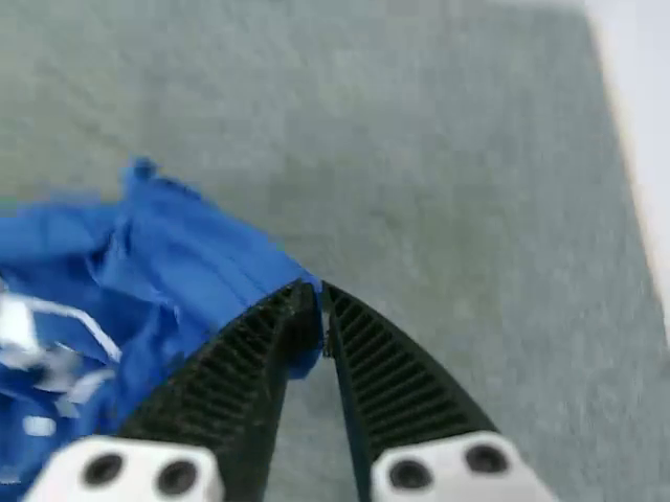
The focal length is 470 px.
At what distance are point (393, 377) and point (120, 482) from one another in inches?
2.05

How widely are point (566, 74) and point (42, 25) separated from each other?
1.356 ft

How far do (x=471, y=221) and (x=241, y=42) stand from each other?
0.710ft

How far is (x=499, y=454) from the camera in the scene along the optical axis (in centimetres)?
7.7

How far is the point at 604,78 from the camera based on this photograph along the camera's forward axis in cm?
43.3

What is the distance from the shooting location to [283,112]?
34.2 cm

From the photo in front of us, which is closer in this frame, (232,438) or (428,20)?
(232,438)

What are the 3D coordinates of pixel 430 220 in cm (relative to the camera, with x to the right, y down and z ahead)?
(7.6, -1.8, 35.5)

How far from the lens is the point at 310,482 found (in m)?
0.290

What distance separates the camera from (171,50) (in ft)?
1.085

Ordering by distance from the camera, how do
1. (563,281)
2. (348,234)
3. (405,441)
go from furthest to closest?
(563,281)
(348,234)
(405,441)

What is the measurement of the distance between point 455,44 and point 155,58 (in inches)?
9.36

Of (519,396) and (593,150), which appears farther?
(593,150)

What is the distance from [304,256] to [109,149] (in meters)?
0.142

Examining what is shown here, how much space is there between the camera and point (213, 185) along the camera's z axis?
316 millimetres

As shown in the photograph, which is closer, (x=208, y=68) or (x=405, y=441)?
(x=405, y=441)

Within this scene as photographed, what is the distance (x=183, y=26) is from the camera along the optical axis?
0.337 meters

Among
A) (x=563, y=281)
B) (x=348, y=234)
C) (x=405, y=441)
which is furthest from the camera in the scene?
(x=563, y=281)

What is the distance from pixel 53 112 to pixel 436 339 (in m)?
0.292

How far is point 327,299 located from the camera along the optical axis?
12.6cm

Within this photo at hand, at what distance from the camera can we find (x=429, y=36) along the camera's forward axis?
391 millimetres

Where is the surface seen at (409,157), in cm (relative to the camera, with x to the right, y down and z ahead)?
(6.1, -6.6, 36.2)

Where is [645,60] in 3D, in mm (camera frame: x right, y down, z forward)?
(280, -163, 420)
